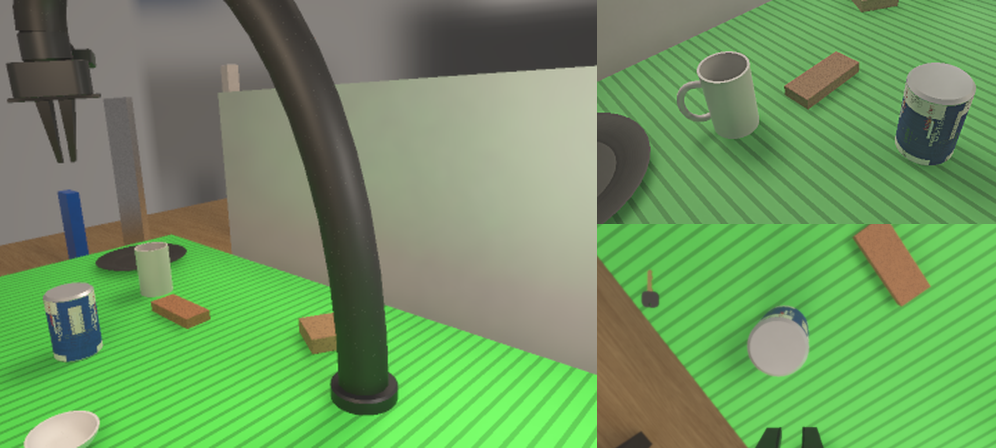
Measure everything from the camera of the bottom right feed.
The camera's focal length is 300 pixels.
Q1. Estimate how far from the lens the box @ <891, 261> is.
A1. 0.414 meters.

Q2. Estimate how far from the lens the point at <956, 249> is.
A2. 0.426 meters.

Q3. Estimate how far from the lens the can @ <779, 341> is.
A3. 0.354 meters.

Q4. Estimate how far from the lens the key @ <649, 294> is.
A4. 0.454 meters.

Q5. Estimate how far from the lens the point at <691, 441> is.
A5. 1.484 meters.

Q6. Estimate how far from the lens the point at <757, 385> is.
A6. 0.486 meters.

